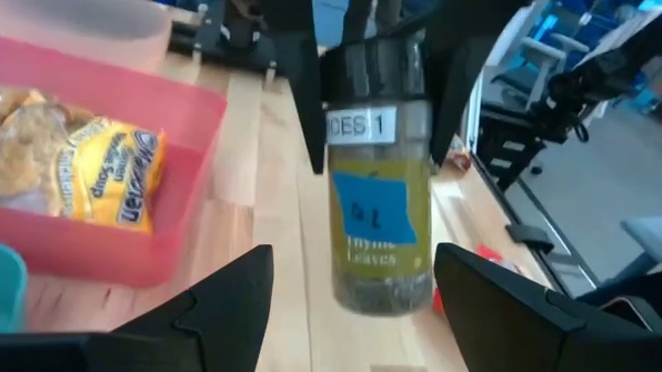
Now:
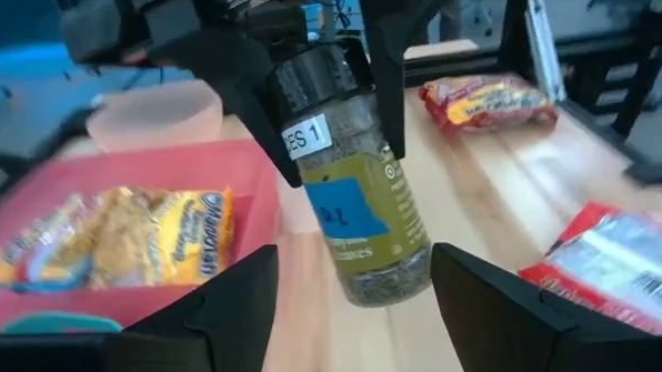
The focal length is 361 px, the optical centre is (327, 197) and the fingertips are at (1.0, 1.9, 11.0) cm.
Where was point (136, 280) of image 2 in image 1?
[35, 205]
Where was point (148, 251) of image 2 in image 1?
[57, 176]
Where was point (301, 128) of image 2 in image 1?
[364, 114]
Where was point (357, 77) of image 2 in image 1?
[425, 83]
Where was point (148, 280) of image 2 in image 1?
[52, 209]
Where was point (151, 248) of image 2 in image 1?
[62, 173]
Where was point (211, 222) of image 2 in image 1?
[141, 165]
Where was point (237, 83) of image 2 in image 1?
[303, 42]
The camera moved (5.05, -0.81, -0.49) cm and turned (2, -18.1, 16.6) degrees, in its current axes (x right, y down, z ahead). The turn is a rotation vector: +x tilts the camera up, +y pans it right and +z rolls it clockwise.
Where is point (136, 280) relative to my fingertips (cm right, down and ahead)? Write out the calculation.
In image 1: (35, 205)
Lens distortion: small
Corrected for the turn = (35, 205) rotated by (-2, 18.1, -16.6) degrees = (200, 270)
Shift in x = 200 − 136 = 64 px
Pixels from centre = 200 − 327 = -127 px
Depth = (focal length × move right − pixels from centre × move ahead) / shift = (361 × 5.05 − (-127) × (-0.49)) / 64 = (1823.05 − 62.23) / 64 = 1760.82 / 64 = 27.5 cm
Right of the camera ≈ -14.7 cm
Down from the camera ≈ 6.3 cm
From the fingertips = (right, down, depth) − fingertips = (-14.7, 6.3, 27.5) − (1.0, 1.9, 11.0) = (-15.7, 4.4, 16.5) cm
If I closed now, would that point be between the fingertips? no
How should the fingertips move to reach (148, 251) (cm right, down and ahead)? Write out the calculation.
In image 1: (57, 176)
Lens distortion: small
Corrected for the turn = (57, 176) rotated by (-2, 18.1, -16.6) degrees = (209, 242)
Shift in x = 209 − 148 = 61 px
Pixels from centre = 209 − 327 = -118 px
Depth = (focal length × move right − pixels from centre × move ahead) / shift = (361 × 5.05 − (-118) × (-0.49)) / 61 = (1823.05 − 57.82) / 61 = 1765.23 / 61 = 28.9 cm
Right of the camera ≈ -14.5 cm
Down from the camera ≈ 4.3 cm
From the fingertips = (right, down, depth) − fingertips = (-14.5, 4.3, 28.9) − (1.0, 1.9, 11.0) = (-15.5, 2.4, 17.9) cm
If I closed now, would that point be between the fingertips? no
